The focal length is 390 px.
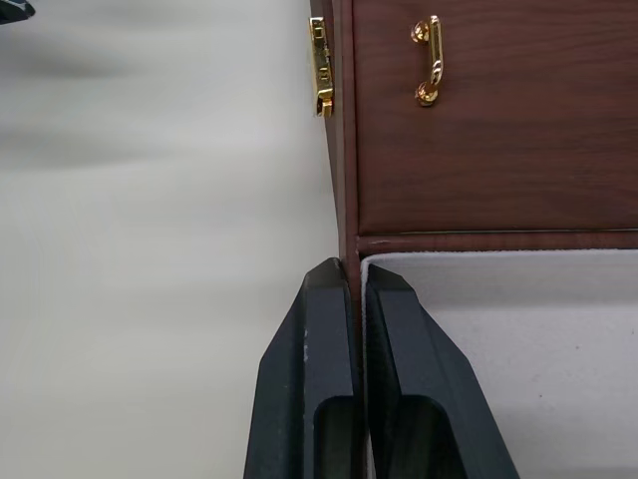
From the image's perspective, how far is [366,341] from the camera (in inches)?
3.09

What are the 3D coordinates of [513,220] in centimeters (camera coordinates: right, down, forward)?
(4.4, -0.4, 8.7)

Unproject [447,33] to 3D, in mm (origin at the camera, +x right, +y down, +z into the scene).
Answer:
(30, -48, 90)

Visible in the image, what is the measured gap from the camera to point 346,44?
0.087m

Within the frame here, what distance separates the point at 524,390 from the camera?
100 mm

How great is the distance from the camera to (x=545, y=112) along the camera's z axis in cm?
9.0

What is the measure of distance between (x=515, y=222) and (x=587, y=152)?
25 mm

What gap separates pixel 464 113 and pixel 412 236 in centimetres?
3.1

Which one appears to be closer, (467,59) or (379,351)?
(379,351)

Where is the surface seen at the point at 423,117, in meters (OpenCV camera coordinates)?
(0.024, -0.028, 0.088)

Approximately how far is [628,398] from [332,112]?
11.3 centimetres

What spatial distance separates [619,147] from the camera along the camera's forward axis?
9.1 centimetres

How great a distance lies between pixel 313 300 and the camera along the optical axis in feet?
0.243

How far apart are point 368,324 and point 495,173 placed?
4.5 cm

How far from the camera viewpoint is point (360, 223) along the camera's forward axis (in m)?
0.087

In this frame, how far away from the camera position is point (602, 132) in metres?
0.091

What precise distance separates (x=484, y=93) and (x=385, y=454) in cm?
7.9

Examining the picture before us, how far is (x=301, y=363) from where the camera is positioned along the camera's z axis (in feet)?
0.210

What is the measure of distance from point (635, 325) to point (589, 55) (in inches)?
2.74

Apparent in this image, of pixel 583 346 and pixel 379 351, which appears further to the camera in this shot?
pixel 583 346

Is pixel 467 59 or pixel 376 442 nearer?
pixel 376 442
